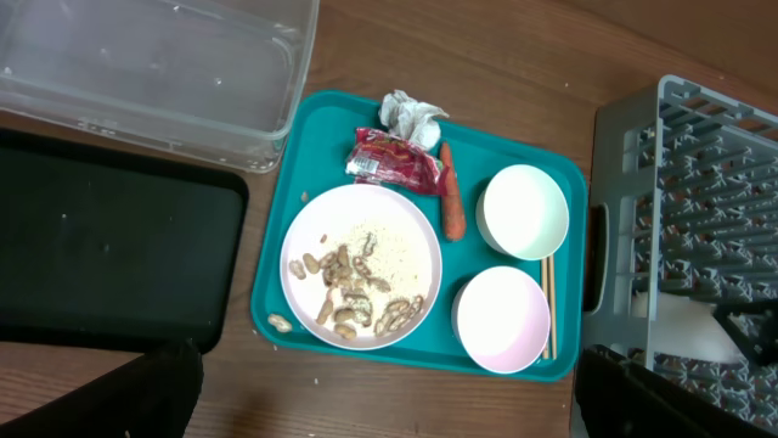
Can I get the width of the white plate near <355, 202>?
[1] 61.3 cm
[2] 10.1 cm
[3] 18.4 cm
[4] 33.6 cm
[3] 18.4 cm

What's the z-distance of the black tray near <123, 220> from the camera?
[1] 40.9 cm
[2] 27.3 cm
[1] 40.9 cm

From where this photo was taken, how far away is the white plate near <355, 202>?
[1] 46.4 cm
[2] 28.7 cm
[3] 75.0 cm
[1] 46.4 cm

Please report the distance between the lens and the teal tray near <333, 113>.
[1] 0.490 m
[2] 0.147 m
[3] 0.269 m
[1] 0.490 m

